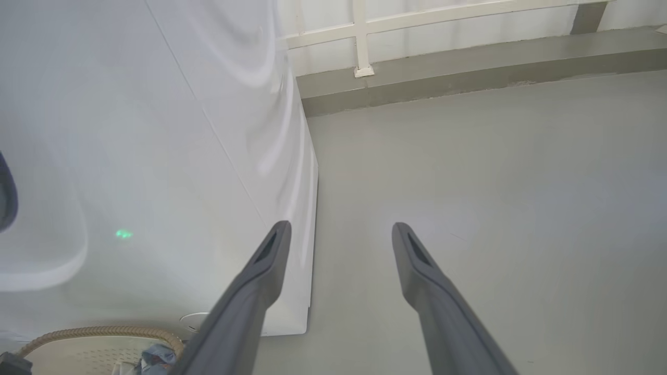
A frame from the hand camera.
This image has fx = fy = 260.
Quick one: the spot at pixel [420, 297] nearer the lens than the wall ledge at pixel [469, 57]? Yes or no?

Yes.

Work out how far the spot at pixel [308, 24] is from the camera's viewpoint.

816 mm.

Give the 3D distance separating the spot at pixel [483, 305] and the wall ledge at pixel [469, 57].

860 mm.

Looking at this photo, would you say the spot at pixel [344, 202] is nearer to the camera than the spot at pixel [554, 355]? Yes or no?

No.

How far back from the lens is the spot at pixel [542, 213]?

476 mm.

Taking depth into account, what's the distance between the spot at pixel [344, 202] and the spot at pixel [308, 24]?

612 mm.

